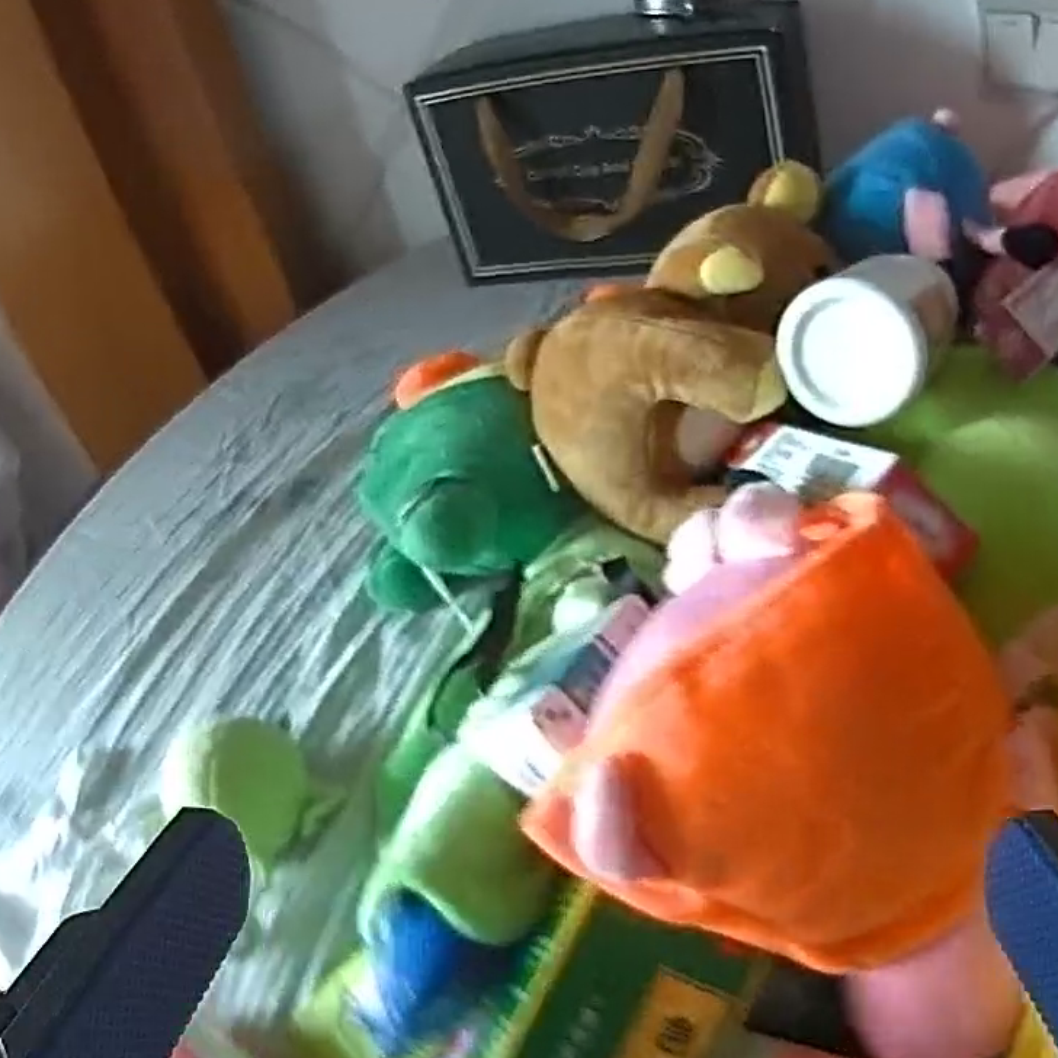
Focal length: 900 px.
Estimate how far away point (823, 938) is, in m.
0.196
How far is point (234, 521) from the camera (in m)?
0.540
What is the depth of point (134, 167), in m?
0.684
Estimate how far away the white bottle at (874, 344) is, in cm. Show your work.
True size ~ 4.9 cm
Edge pixels: (840, 272), (904, 408)
Apparent size = sqrt((904 - 840)**2 + (408 - 272)**2) = 150 px
Depth = focal length * true size / apparent size = 900 * 4.9 / 150 = 29.4 cm
